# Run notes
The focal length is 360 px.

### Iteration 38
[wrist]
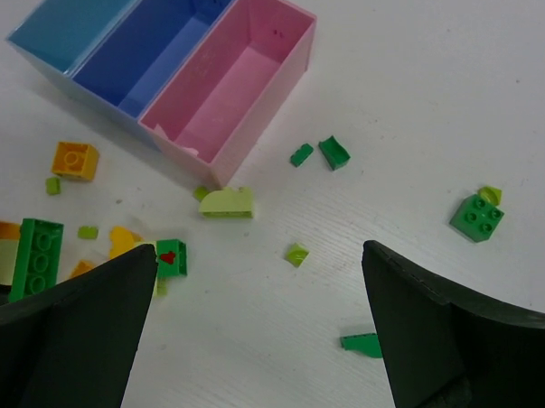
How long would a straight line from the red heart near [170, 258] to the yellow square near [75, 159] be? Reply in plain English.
Roughly 0.145 m in a straight line.
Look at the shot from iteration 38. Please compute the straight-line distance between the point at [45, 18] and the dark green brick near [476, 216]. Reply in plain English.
Around 0.439 m, point to point.
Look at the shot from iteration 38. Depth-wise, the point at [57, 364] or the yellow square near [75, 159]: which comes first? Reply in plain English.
The nearer one is the point at [57, 364].

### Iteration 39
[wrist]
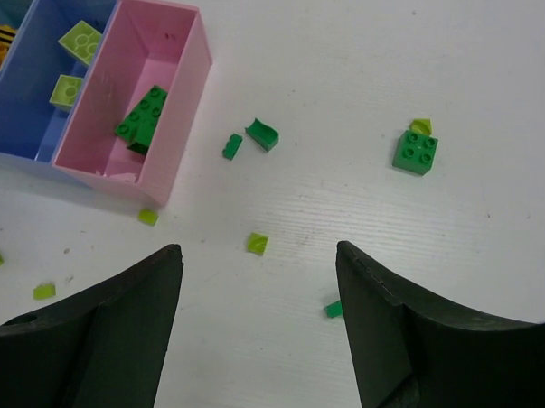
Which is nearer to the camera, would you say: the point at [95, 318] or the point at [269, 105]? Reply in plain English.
The nearer one is the point at [95, 318].
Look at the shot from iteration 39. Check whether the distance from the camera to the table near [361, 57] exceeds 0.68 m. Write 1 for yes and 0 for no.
0
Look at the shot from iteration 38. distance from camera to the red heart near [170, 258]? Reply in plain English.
About 0.305 m.
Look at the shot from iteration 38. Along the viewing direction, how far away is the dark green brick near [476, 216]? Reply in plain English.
Roughly 0.324 m.
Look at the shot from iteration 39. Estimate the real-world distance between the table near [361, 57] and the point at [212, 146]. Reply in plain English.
Looks like 0.184 m.
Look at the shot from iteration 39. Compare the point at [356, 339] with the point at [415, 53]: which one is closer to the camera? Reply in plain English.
The nearer one is the point at [356, 339].
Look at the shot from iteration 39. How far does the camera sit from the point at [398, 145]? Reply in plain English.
Close to 0.343 m.
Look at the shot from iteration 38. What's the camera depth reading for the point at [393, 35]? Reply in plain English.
Close to 0.396 m.
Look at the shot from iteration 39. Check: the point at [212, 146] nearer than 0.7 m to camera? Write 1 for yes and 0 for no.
1
